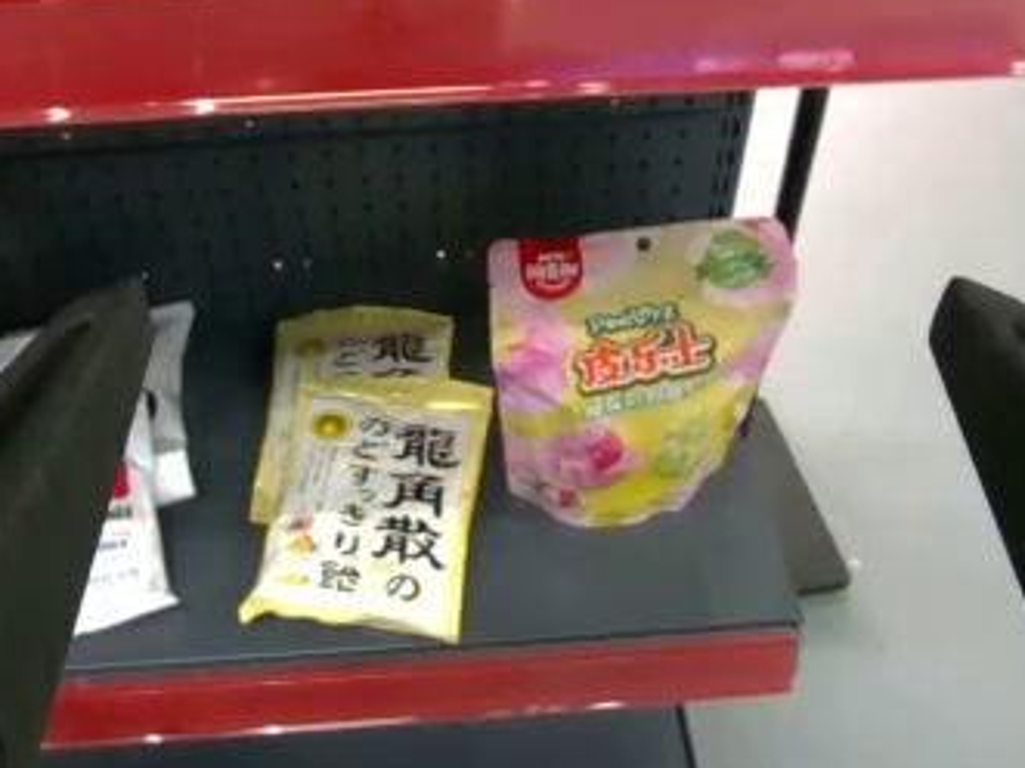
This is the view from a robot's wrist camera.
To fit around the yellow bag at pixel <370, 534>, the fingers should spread 118 millimetres.
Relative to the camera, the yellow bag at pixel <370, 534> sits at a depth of 627 millimetres.
